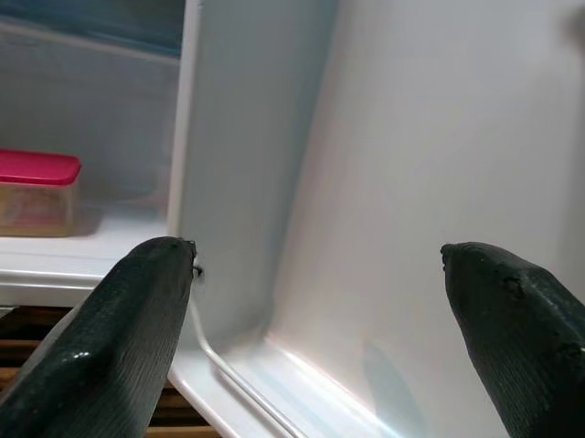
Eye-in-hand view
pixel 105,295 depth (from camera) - 0.065 meters.
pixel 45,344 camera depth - 0.057 meters.
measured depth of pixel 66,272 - 0.345 meters.
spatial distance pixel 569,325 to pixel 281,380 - 0.188 meters.
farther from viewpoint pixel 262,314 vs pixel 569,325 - Pixel 262,314.
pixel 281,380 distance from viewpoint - 0.222 meters.
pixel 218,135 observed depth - 0.197 meters.
